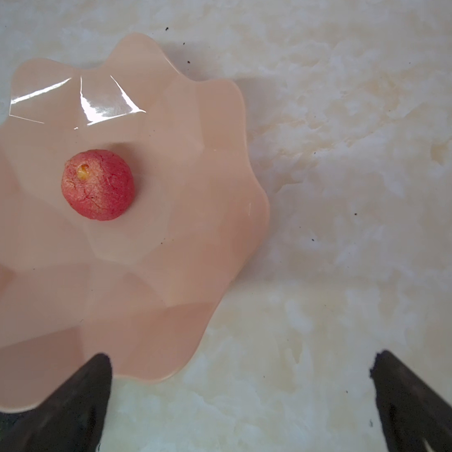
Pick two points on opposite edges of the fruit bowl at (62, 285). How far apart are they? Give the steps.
Physical span ≈ 23.8 cm
Edge pixels: (40, 58), (117, 375)
Apparent span = sqrt((117 - 40)^2 + (375 - 58)^2) = 326 px
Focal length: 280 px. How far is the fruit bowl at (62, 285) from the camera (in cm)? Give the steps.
Depth = focal length * physical span / apparent span = 280 * 23.8 / 326 = 20.4 cm
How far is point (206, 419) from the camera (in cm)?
20.4
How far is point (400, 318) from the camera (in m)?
0.213
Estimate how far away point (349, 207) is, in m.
0.242
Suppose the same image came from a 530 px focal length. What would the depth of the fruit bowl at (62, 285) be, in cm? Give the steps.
Depth = focal length * physical span / apparent span = 530 * 23.8 / 326 = 38.7 cm
